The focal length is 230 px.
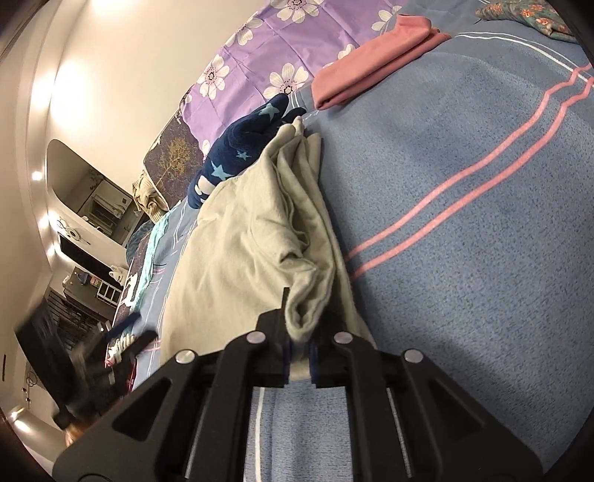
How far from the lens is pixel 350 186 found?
0.517ft

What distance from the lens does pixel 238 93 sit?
0.919m

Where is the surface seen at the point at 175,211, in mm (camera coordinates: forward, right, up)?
(875, -522, 103)

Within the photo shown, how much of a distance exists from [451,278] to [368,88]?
0.231 metres

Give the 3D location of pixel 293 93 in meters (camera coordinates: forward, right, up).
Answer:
(0.601, -0.012, 0.433)

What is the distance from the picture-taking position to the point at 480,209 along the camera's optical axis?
7.9 centimetres

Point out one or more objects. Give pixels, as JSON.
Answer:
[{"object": "beige garment", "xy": [253, 237]}]

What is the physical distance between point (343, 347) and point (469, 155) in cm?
11.4

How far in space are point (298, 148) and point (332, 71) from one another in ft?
0.520

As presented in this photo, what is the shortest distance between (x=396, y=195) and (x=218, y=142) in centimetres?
40.5

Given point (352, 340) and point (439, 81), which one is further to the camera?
point (439, 81)

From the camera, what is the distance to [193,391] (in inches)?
2.24

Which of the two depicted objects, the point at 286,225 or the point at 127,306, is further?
the point at 127,306

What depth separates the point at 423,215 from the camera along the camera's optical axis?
104mm

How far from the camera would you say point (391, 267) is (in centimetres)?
10.6

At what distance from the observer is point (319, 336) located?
0.283ft

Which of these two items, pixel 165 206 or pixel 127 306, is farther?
pixel 165 206

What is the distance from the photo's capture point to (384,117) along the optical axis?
164 millimetres
